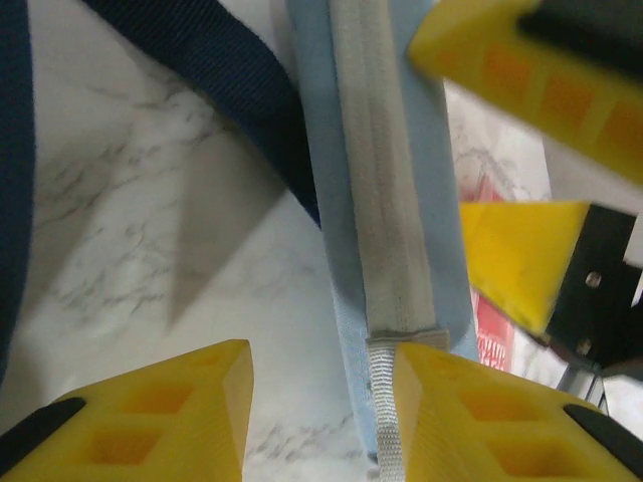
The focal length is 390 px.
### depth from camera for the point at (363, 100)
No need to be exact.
9 centimetres

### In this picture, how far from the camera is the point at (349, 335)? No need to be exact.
11 centimetres

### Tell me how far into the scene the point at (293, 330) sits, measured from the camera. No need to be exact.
13 centimetres

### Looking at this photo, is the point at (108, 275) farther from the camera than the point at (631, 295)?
no

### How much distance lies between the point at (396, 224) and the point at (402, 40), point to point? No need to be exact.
4 centimetres

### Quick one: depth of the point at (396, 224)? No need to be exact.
10 centimetres

